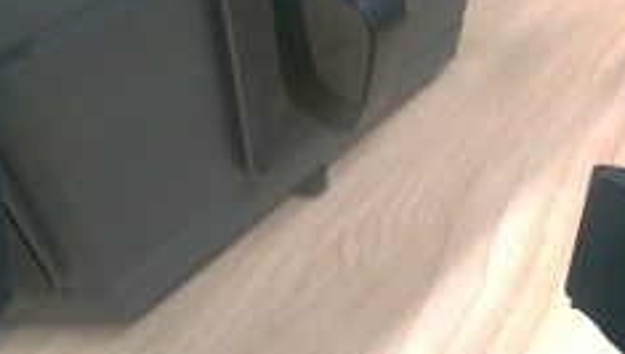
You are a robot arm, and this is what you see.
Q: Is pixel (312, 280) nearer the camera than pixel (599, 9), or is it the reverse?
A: Pixel (312, 280)
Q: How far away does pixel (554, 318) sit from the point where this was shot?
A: 21.2 cm
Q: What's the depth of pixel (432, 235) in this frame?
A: 23.0 cm
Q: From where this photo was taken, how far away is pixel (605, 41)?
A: 30.6 cm
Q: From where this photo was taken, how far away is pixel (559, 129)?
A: 26.8 cm
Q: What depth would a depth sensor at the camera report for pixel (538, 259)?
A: 22.7 cm
